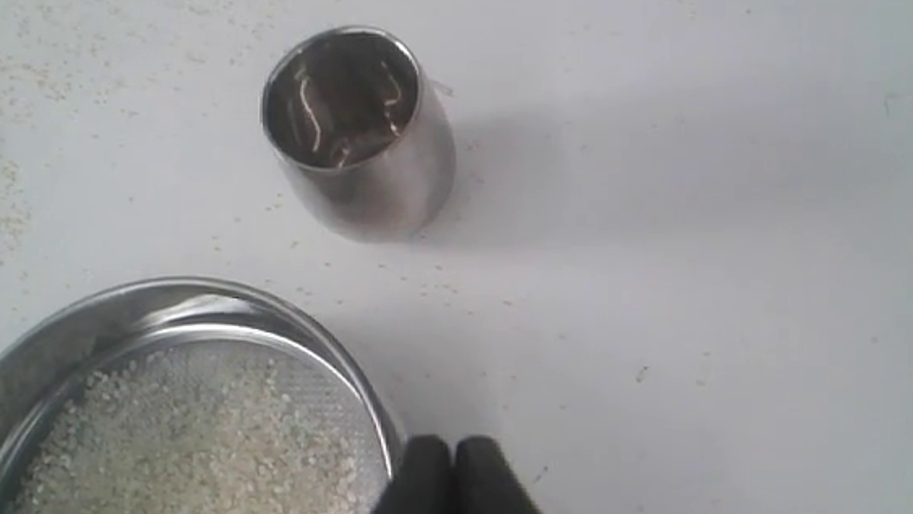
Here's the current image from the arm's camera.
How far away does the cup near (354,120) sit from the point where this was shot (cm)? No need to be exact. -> 35 cm
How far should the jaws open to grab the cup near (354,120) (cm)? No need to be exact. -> 7 cm
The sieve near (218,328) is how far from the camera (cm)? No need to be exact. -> 36 cm
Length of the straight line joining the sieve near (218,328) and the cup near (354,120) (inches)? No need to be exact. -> 4 in
